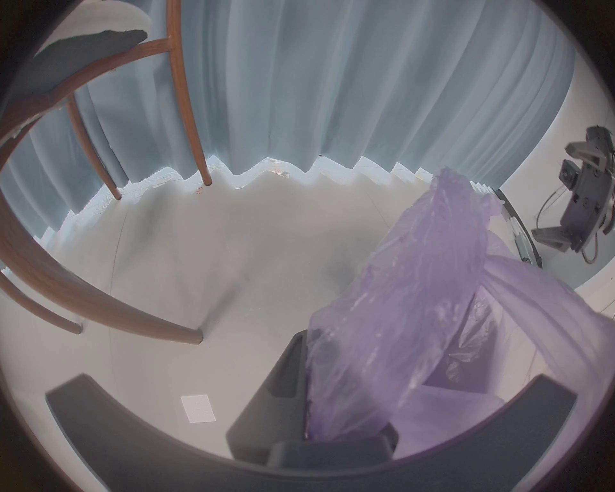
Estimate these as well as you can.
### Quick one: the point at (x=167, y=208) nearer the lens than the point at (x=362, y=202)? Write 1 for yes and 0 for no.
1

### Quick one: the point at (x=241, y=180) nearer the lens than the point at (x=413, y=171)? Write 1 for yes and 0 for no.
1

### Quick one: the point at (x=259, y=315) nearer the lens than the point at (x=337, y=97)? Write 1 for yes and 0 for no.
1

### What's the depth of the point at (x=255, y=292) in this frame, in centimeters?
32.7 cm.

### From the point at (x=259, y=315), how far is the point at (x=167, y=208), in centimeters?
39.0 cm.

### Straight-line distance, the point at (x=255, y=292) to the point at (x=413, y=171), in centimeters?
84.4 cm.

### What's the as-the-crow-flies distance from the point at (x=337, y=97) to the point at (x=362, y=202), in centimeters?
33.2 cm.

